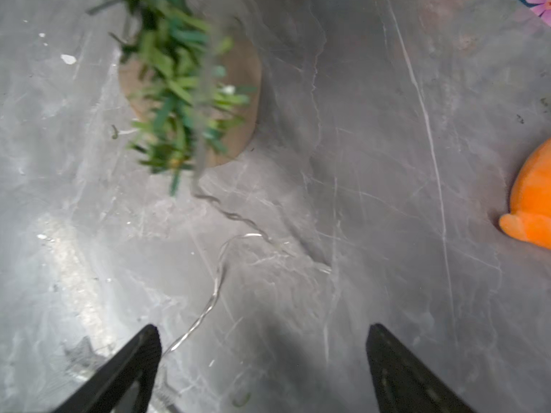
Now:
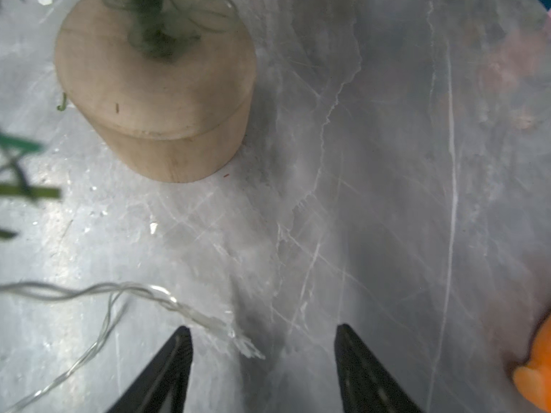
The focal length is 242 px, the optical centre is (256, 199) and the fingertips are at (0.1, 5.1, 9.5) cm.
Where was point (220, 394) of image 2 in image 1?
[299, 297]
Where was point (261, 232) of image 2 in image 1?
[291, 181]
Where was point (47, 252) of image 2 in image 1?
[147, 240]
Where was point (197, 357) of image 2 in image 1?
[275, 278]
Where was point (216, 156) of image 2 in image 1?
[241, 138]
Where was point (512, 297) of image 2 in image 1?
[487, 174]
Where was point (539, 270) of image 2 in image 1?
[502, 150]
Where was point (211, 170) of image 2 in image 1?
[241, 149]
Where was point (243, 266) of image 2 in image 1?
[287, 209]
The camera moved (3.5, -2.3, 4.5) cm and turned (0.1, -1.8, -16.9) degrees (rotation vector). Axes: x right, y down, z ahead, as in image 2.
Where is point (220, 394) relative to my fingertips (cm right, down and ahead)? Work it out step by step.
Same point in image 1: (299, 297)
Lens distortion: small
Corrected for the turn = (299, 297) rotated by (-0.1, 1.8, 16.9) degrees = (276, 307)
Parallax in y = 307 - 394 = -87 px
Pixels from centre = 307 - 199 = 108 px
Depth = (focal length * move down - pixels from centre * move ahead) / parallax = (242 * (-2.3) - 108 * 4.5) / (-87) = (-556.6 - 486) / (-87) = -1042.6 / (-87) = 12.0 cm
Right of the camera: about -1.8 cm
Down from the camera: about 9.0 cm
From the fingertips = (right, down, depth) - fingertips = (-1.8, 9.0, 12.0) - (0.1, 5.1, 9.5) = (-1.9, 3.9, 2.5) cm
Would closing now pinch that exact spot? no
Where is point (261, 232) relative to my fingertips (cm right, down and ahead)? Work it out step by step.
Same point in image 1: (291, 181)
Lens distortion: small
Corrected for the turn = (291, 181) rotated by (-0.1, 1.8, 16.9) degrees = (302, 193)
Parallax in x = 302 - 261 = 41 px
Pixels from centre = 302 - 256 = 46 px
Depth = (focal length * move right - pixels from centre * move ahead) / parallax = (242 * 3.5 - 46 * 4.5) / 41 = (847 - 207) / 41 = 640 / 41 = 15.6 cm
Right of the camera: about 0.3 cm
Down from the camera: about 1.9 cm
From the fingertips = (right, down, depth) - fingertips = (0.3, 1.9, 15.6) - (0.1, 5.1, 9.5) = (0.2, -3.2, 6.1) cm
Would closing now pinch that exact spot? no
